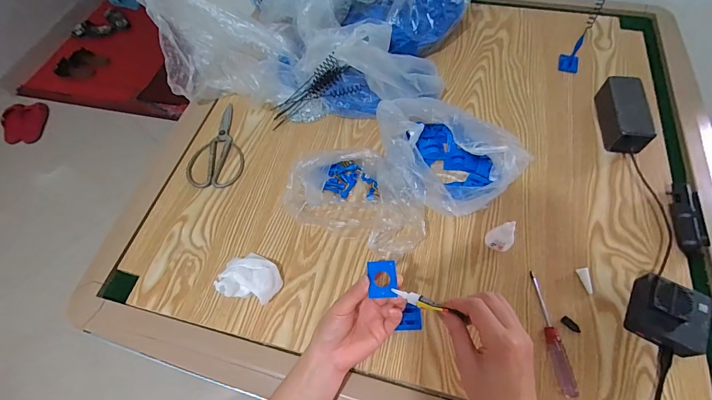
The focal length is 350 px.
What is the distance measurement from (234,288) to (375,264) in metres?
0.197

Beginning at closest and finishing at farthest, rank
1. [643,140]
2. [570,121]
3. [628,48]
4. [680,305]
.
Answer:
[680,305] < [643,140] < [570,121] < [628,48]

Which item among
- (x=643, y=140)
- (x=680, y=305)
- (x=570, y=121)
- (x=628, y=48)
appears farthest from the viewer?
(x=628, y=48)

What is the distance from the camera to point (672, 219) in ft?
1.673

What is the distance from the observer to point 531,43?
73.0 centimetres

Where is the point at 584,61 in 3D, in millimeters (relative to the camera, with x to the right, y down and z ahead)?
(446, -271, 690)

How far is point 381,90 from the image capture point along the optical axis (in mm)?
575

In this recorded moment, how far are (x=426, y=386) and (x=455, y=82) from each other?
21.13 inches

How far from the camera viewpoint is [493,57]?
2.361ft

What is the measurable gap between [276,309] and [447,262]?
25.1cm

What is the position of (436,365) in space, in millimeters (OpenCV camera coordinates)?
(102, 210, 448)

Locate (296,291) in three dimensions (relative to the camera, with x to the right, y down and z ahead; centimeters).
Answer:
(-8.5, 12.9, 50.2)

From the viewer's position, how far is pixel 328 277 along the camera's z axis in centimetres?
50.8

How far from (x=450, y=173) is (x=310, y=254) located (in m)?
0.264

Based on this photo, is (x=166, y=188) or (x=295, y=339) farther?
(x=166, y=188)

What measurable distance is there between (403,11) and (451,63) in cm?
14.4

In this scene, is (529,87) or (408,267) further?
(529,87)

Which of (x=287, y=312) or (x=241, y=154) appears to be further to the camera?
(x=241, y=154)

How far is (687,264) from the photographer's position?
0.485 metres

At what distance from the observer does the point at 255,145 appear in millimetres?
637

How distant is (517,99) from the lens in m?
0.658

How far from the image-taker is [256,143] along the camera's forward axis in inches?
25.20

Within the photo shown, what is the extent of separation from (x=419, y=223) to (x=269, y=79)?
1.263 ft
